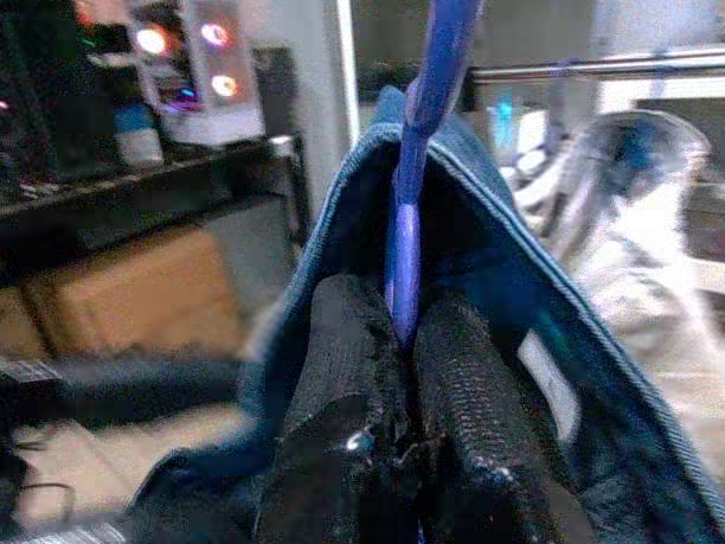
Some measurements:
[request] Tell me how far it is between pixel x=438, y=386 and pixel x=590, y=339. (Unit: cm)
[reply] Best guess: 3.8 centimetres.
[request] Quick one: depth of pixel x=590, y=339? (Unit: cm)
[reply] Looks like 8.7 centimetres.
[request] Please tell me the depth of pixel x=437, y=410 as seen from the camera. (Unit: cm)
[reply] Maybe 6.2 centimetres.
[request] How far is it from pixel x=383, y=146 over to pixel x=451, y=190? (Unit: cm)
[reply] About 1.6 centimetres apart.
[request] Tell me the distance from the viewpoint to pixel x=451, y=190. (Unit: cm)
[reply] That's 9.3 centimetres.
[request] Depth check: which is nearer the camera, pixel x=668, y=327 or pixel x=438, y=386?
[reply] The closer one is pixel x=438, y=386.
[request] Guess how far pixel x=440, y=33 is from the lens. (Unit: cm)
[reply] Depth: 6.3 centimetres.
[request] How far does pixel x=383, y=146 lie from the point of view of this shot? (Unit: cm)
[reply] Depth: 8.7 centimetres.
